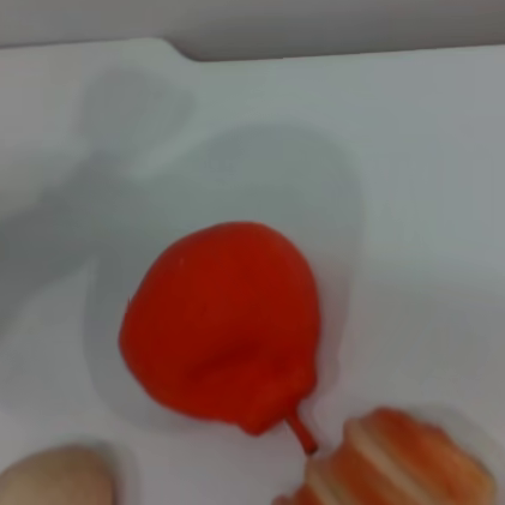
The physical width of the red toy fruit at (220, 331) comes out to 7.6 centimeters.
